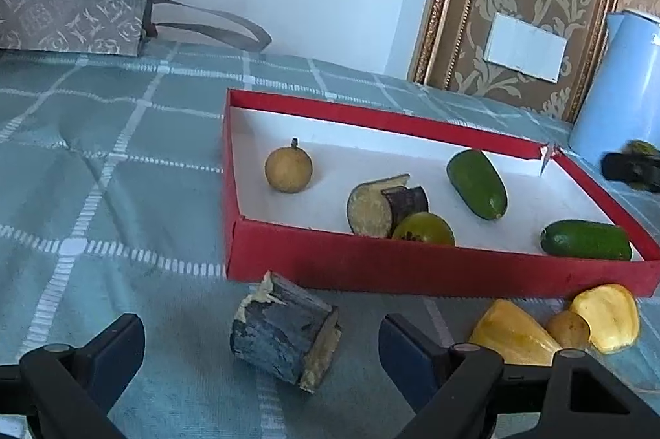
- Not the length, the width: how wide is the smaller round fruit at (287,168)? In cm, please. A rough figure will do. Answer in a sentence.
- I'd say 3 cm.
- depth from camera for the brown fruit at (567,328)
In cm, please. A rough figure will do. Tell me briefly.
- Somewhere near 20 cm.
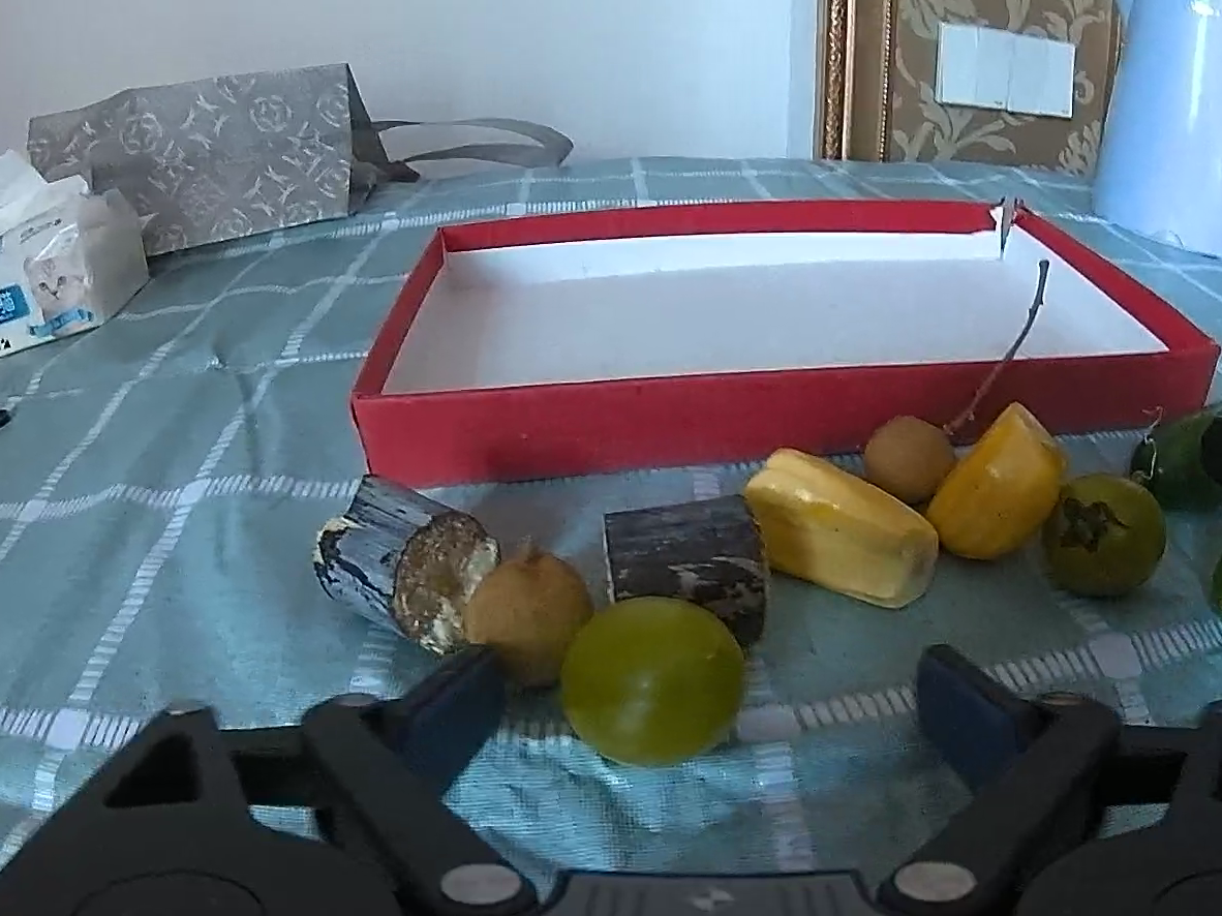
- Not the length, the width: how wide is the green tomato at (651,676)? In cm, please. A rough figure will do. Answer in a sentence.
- I'd say 3 cm.
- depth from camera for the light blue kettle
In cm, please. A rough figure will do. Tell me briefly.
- Somewhere near 49 cm.
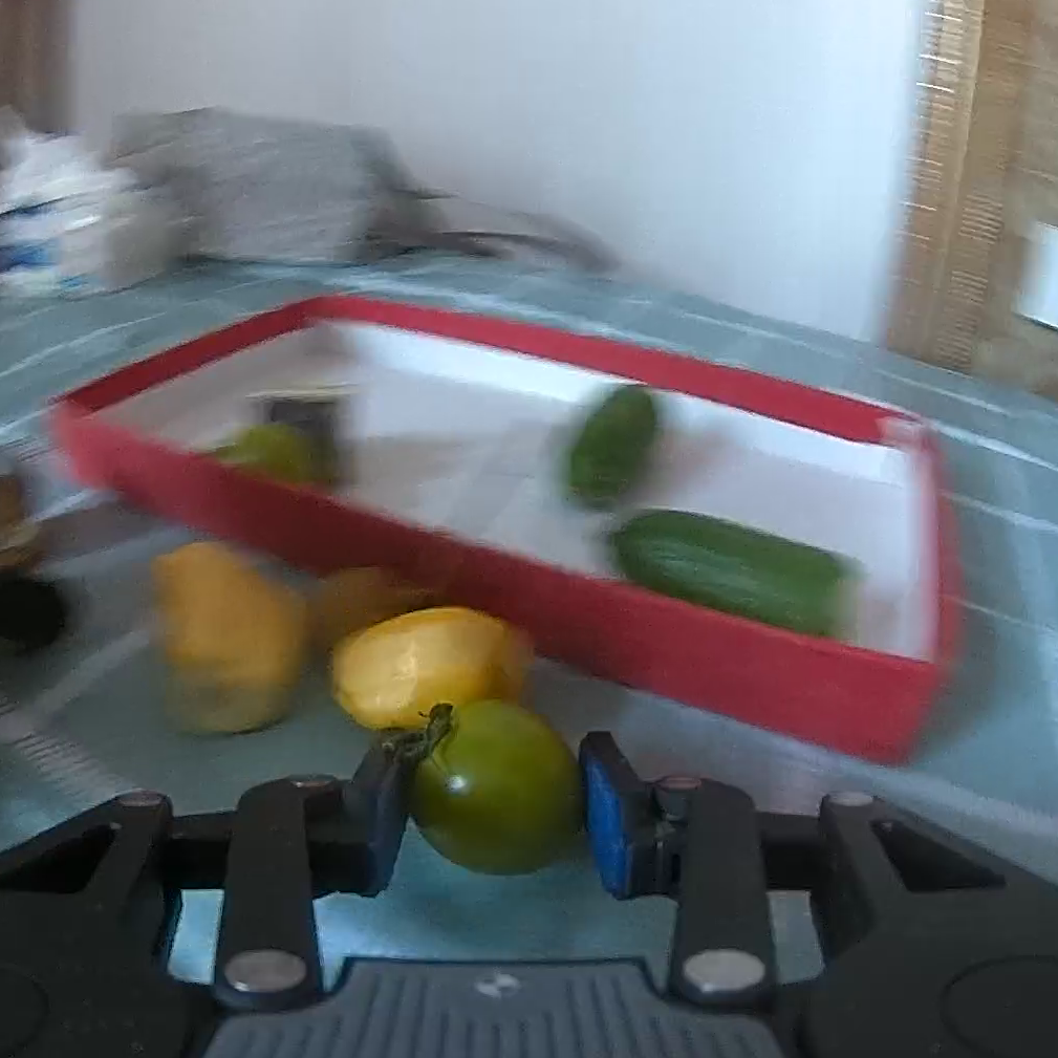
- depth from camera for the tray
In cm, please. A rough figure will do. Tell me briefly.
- Somewhere near 35 cm.
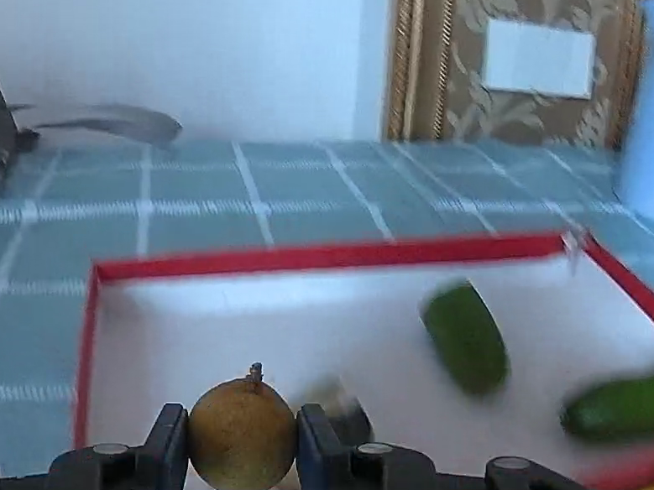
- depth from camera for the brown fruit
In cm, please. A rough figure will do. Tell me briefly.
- Somewhere near 13 cm.
